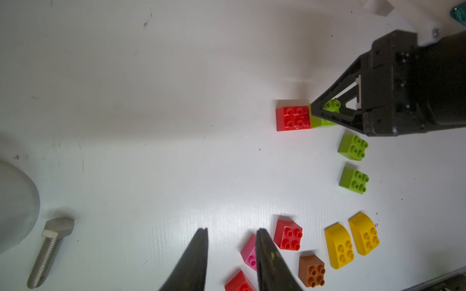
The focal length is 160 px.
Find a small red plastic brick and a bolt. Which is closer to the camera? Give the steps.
Small red plastic brick: at (293, 119), depth ~ 23.5 cm
Bolt: at (59, 226), depth ~ 16.7 cm
Compare the depths: 16.7 < 23.5
Closer: bolt
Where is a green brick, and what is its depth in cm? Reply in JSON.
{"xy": [353, 180], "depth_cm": 26.5}
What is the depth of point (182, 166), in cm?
21.3
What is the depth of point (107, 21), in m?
0.188
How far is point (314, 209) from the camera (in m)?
0.267
